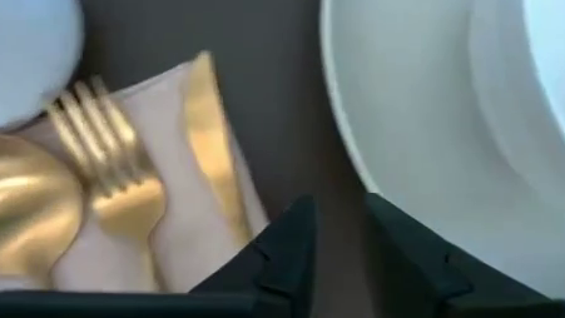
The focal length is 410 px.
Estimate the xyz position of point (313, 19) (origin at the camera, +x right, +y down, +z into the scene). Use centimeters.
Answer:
(1.4, -6.1, 17.5)

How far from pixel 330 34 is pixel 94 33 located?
0.10 metres

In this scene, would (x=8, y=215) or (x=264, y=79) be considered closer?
(x=8, y=215)

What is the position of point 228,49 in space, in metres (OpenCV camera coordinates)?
(-0.023, -0.046, 0.170)

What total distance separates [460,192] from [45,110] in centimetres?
16.1

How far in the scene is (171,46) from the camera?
0.17m

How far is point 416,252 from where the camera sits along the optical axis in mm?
73

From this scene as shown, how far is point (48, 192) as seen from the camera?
0.15 meters

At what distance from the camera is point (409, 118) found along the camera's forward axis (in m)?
0.16

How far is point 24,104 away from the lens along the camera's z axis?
0.14m

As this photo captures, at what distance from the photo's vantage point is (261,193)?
167mm

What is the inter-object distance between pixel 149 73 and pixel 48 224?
0.07 metres

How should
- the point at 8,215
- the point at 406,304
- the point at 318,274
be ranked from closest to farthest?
the point at 406,304
the point at 8,215
the point at 318,274

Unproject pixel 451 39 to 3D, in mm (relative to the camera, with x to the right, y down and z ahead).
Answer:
(73, -51, 171)

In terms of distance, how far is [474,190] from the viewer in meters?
0.16

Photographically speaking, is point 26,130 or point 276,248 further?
point 26,130

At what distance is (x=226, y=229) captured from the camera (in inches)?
6.38

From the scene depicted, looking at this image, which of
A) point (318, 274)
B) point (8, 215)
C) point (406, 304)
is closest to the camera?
point (406, 304)

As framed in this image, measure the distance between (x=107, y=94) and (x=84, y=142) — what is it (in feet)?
0.07

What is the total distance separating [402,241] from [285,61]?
0.11 metres

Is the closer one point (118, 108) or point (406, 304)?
point (406, 304)

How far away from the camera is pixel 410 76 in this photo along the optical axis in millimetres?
166

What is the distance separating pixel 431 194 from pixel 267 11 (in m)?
0.10
